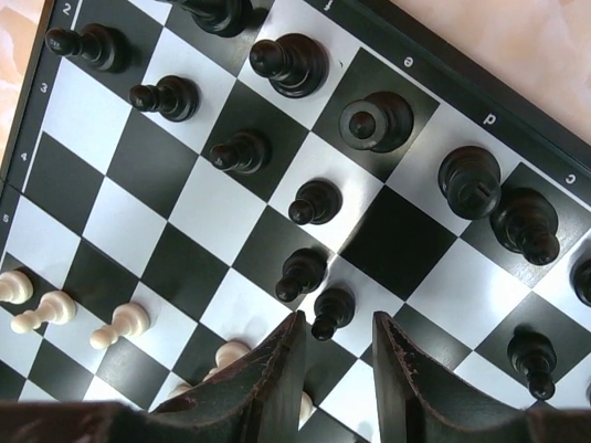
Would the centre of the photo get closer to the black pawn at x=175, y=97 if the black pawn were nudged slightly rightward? Yes
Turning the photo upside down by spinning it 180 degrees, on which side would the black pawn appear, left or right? Right
